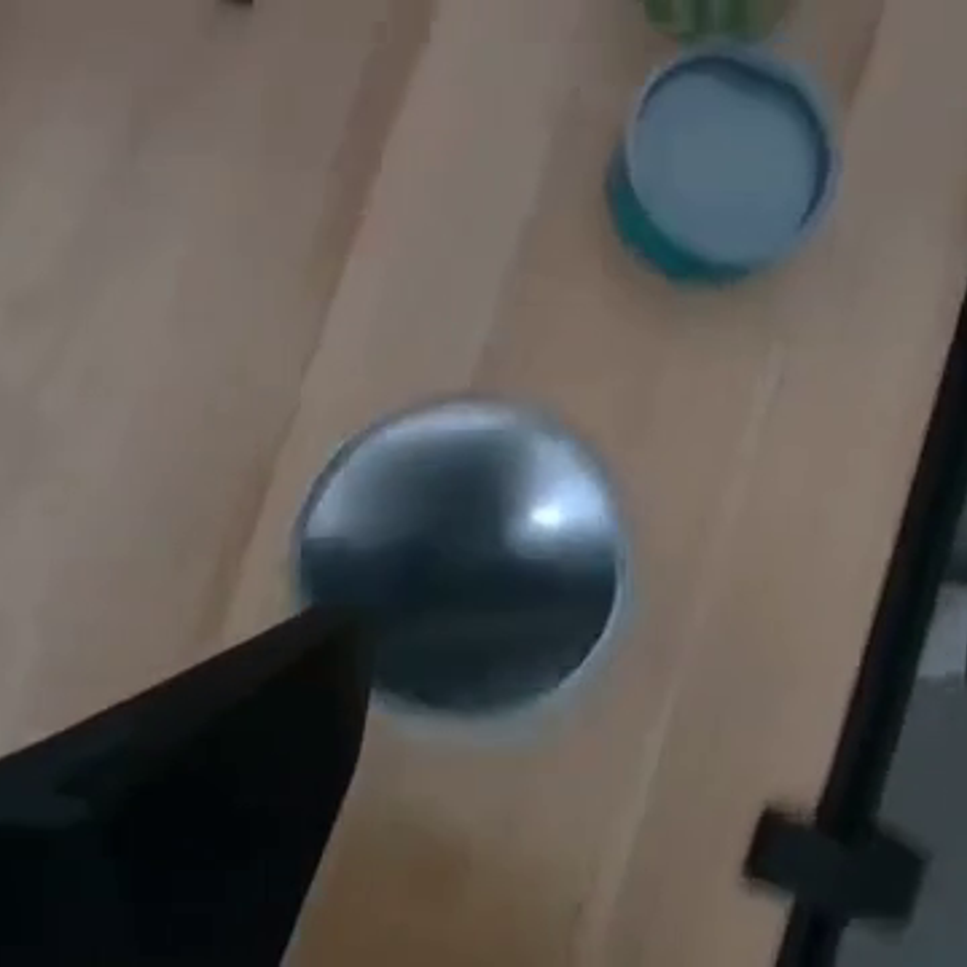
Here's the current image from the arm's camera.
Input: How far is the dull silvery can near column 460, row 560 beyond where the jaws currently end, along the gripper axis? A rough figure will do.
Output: roughly 60 mm
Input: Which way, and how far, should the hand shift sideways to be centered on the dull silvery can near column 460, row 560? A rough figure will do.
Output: left by 39 mm
